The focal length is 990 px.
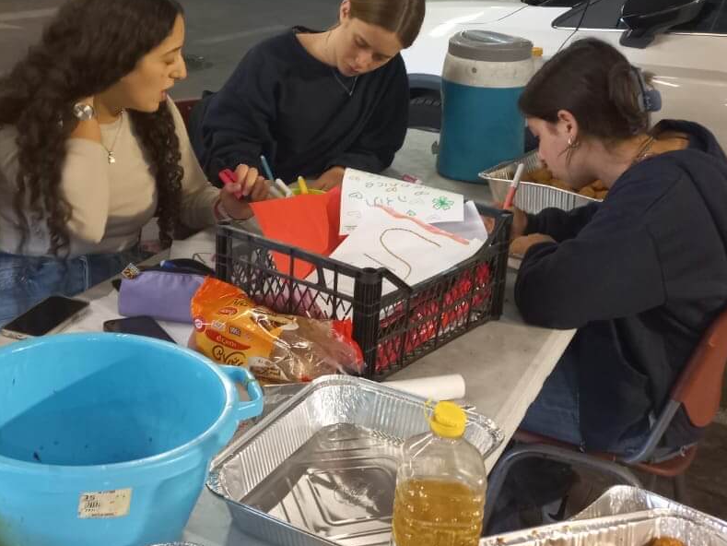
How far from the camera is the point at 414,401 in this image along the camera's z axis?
1551 millimetres

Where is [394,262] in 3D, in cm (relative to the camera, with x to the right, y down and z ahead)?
(6, -2, 184)

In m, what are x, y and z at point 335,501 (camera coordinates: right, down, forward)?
(-0.04, 0.33, 1.47)

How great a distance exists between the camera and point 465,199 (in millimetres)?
2000

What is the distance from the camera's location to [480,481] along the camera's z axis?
1.18 metres

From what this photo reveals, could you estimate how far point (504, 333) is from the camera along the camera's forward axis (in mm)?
2032

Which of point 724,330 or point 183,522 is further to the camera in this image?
point 724,330

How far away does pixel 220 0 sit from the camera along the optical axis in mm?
9235

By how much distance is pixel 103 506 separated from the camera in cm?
108

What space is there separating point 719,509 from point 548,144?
4.45ft

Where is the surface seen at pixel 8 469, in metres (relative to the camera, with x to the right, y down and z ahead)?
(-0.37, 0.21, 1.03)

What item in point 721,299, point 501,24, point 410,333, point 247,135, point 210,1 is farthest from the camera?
point 210,1

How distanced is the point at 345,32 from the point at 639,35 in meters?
1.37

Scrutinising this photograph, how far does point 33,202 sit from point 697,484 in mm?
2179

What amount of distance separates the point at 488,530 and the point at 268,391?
0.92 m

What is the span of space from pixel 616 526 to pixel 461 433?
0.36m

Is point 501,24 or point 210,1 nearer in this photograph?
point 501,24

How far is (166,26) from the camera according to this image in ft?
7.25

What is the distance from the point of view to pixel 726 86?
3.61 meters

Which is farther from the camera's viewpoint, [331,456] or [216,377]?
[331,456]

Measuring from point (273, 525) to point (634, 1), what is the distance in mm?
3086

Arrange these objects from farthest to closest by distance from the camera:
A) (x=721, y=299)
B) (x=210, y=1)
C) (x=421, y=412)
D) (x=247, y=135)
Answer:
(x=210, y=1)
(x=247, y=135)
(x=721, y=299)
(x=421, y=412)

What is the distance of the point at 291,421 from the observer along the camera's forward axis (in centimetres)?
153
